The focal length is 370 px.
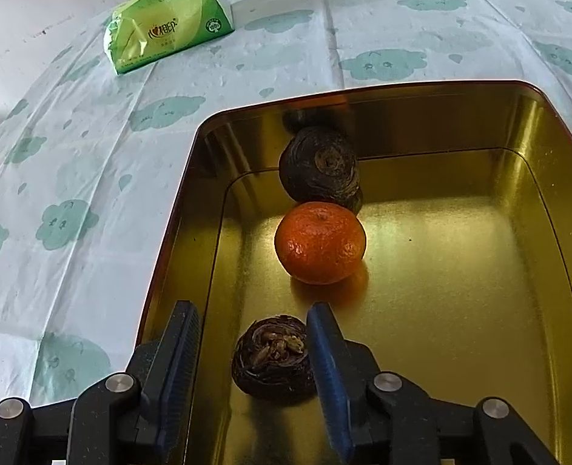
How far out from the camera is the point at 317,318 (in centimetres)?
10.4

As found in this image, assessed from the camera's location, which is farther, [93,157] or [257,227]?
[93,157]

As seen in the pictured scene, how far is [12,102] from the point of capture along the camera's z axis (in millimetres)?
1032

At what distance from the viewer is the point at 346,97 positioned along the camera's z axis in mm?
167

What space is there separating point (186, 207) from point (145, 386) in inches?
3.66

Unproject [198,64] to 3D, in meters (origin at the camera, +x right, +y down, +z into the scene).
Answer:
(-0.079, -0.155, 0.313)

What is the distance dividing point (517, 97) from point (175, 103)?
0.25 metres

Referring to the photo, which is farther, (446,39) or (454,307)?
(446,39)

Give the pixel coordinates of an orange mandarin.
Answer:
(319,243)

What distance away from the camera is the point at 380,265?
0.551ft

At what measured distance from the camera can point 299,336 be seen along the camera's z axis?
0.14 metres

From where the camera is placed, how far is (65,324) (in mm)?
187

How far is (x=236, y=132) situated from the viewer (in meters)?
0.18

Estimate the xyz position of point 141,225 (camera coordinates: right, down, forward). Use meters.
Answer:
(-0.088, -0.004, 0.216)

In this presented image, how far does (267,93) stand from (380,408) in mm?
239

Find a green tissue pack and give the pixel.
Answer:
(168, 23)

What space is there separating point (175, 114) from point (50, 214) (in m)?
0.13

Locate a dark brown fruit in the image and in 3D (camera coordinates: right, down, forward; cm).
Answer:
(321, 166), at (1.7, -3.1, 17.5)

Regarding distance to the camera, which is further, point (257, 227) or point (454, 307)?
point (257, 227)

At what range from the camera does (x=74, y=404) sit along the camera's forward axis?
6.4cm
